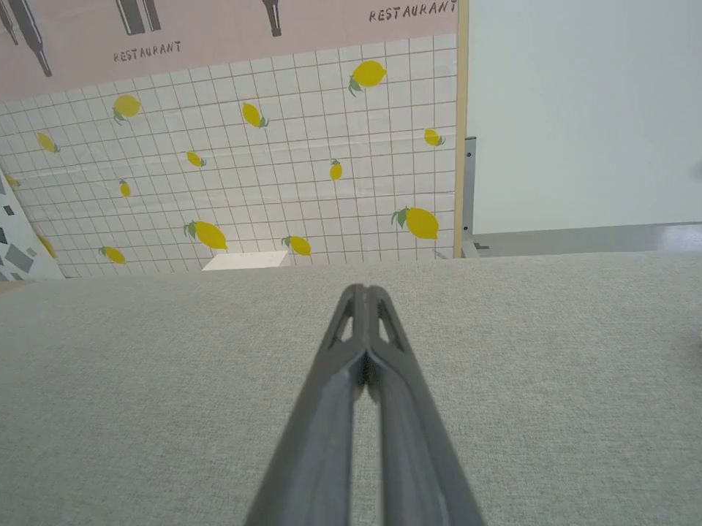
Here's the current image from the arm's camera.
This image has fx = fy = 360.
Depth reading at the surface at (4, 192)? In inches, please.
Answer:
41 inches.
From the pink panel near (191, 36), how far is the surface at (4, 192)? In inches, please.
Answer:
31 inches.
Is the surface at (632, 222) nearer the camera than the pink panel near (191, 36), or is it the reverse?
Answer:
The pink panel near (191, 36).
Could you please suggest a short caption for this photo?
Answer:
Gripper facing a lemon-patterned backdrop
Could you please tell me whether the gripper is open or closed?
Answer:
The gripper is closed.
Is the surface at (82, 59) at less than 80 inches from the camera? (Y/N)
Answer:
Y.
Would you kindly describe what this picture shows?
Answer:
A grey two-fingered gripper reaches over a bare greyish surface, with a pink and white backdrop decorated with yellow lemons, bottle-like drawings and the word "RESTAURANT" behind it.
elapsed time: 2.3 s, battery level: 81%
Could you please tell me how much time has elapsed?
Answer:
The elapsed time is 2.3 s.
